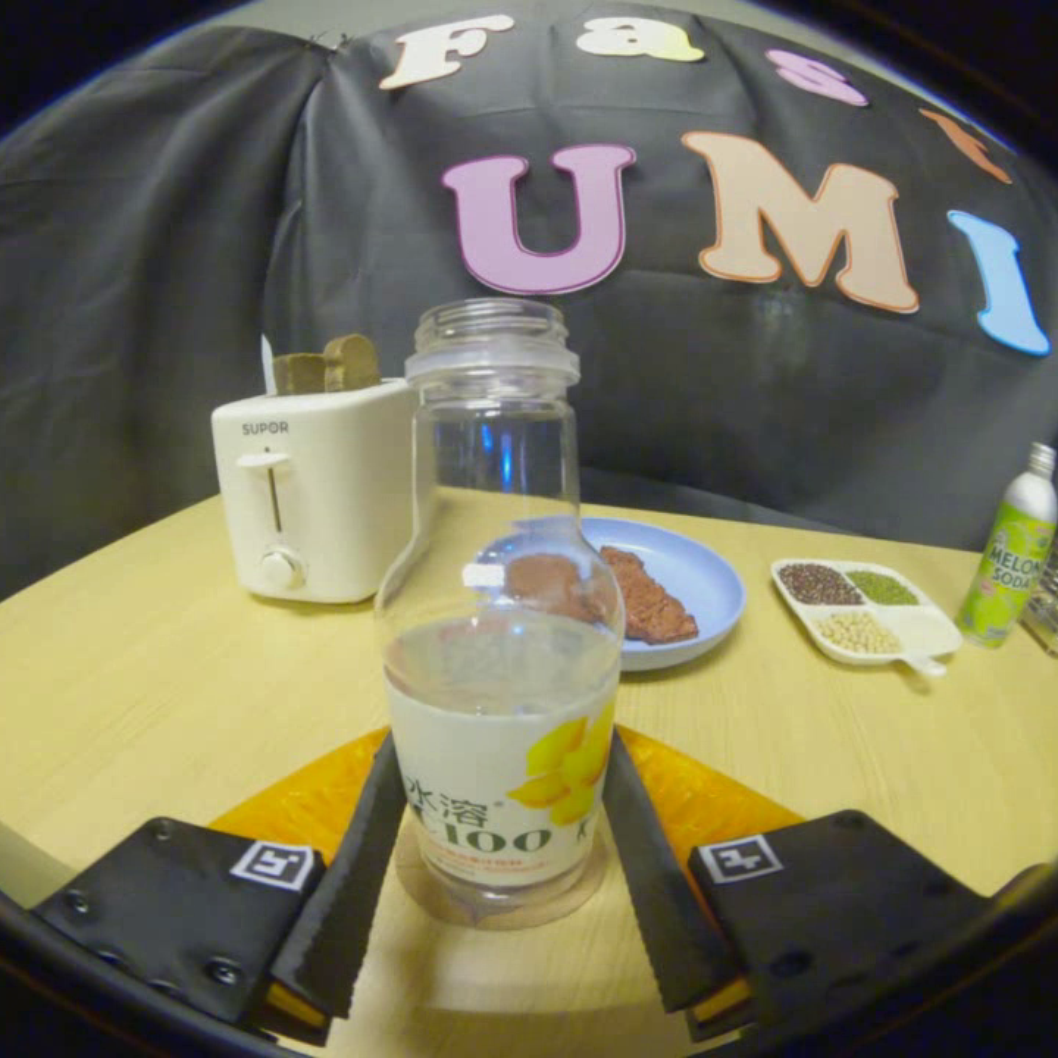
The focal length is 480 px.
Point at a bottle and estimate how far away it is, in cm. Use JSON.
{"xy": [495, 600], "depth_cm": 9.5}
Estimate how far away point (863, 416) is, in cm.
49.8
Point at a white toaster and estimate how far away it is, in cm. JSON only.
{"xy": [313, 450], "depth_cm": 29.2}
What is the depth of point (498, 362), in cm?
9.0
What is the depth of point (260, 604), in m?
0.341
